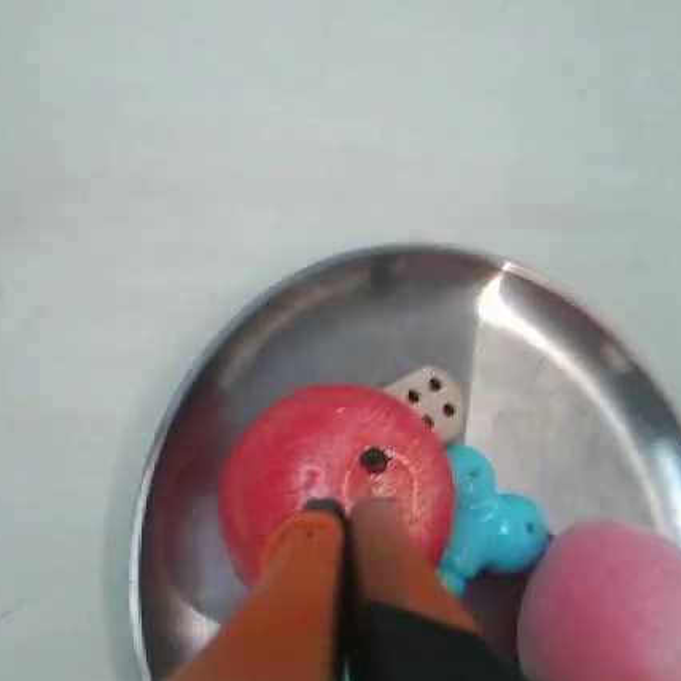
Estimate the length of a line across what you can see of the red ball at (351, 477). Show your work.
Actual size ≈ 7.7 cm
Edges: (220, 491), (448, 467)
Apparent size = √((448 − 220)² + (491 − 467)²) = 229 px
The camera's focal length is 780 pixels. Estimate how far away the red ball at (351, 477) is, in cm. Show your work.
Depth = focal length × actual size / apparent size = 780 × 7.7 / 229 = 26.2 cm
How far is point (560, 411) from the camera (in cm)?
35.2
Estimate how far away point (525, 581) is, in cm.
32.1
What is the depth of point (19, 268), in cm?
30.1
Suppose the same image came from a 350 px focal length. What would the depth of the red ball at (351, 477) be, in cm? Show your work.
Depth = focal length × actual size / apparent size = 350 × 7.7 / 229 = 11.8 cm
